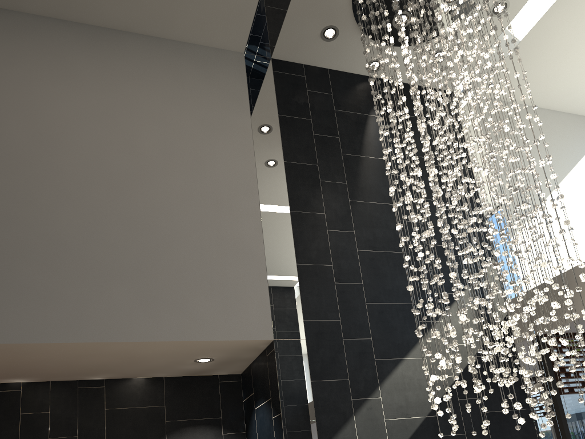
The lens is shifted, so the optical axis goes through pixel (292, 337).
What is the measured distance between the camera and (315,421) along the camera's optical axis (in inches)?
165

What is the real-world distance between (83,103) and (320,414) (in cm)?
345

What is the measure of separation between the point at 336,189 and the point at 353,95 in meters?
1.29

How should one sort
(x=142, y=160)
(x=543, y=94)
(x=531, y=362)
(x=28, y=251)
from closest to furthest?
(x=531, y=362) → (x=28, y=251) → (x=142, y=160) → (x=543, y=94)

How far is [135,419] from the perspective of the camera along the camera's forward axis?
4965mm

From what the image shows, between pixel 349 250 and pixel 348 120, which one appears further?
pixel 348 120

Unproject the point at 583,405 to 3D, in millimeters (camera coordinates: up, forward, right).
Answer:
(-712, 5186, 3065)

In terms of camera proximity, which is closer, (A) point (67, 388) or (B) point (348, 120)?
(A) point (67, 388)

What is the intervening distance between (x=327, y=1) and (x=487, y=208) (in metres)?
2.81

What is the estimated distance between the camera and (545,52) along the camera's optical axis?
18.4ft

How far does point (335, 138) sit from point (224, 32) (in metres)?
1.49

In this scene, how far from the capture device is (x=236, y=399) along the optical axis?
536cm

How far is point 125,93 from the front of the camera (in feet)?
14.9

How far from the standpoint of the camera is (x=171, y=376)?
5.21m

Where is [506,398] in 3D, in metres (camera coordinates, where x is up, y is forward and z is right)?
(-0.60, 4.90, 2.13)

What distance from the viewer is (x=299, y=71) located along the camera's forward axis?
532cm

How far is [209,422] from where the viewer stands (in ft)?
17.0

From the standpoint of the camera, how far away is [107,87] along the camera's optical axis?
4.51 m

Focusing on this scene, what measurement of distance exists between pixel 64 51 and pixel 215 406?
12.0 ft

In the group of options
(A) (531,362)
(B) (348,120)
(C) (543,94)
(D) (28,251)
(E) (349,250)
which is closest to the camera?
(A) (531,362)

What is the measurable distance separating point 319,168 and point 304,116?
2.04ft

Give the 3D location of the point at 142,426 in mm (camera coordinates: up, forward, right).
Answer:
(-895, 4968, -1512)

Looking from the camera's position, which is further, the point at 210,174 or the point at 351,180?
the point at 351,180
